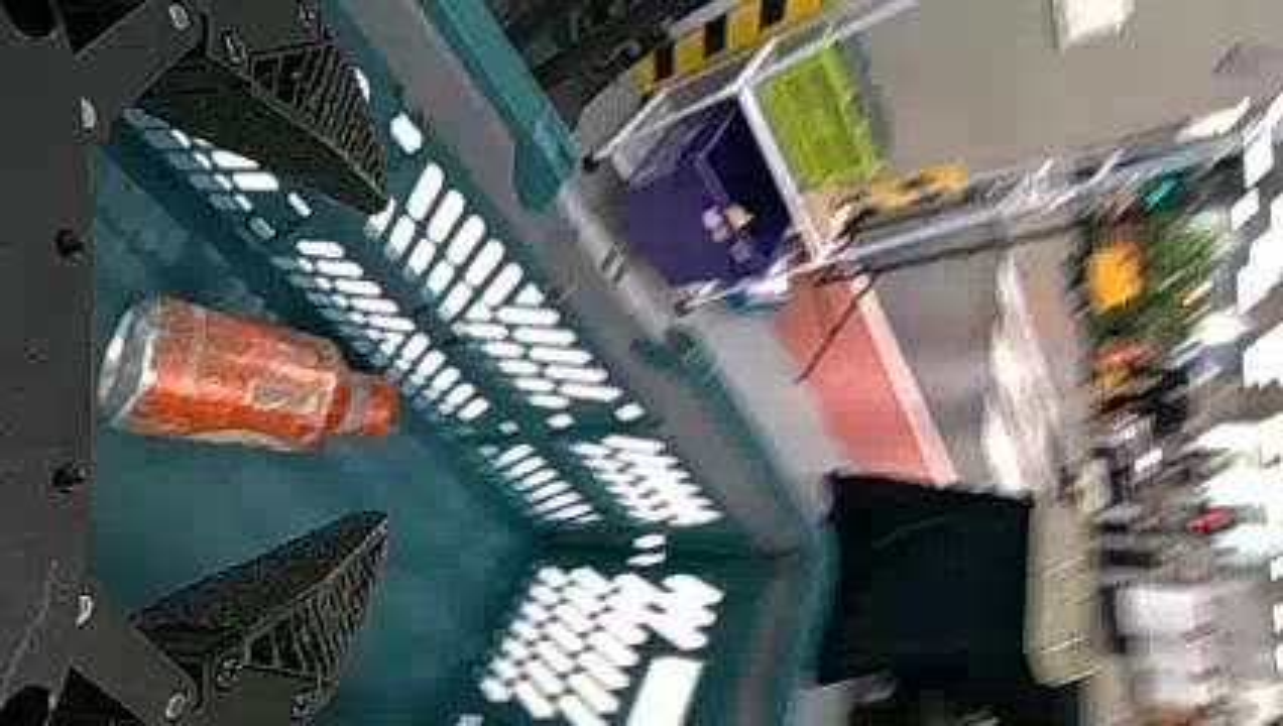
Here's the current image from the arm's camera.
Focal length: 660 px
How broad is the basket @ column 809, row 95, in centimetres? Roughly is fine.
My estimate is 20 centimetres.
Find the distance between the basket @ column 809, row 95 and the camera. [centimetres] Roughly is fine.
Estimated at 159 centimetres.
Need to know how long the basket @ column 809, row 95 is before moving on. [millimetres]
It's about 307 millimetres long.
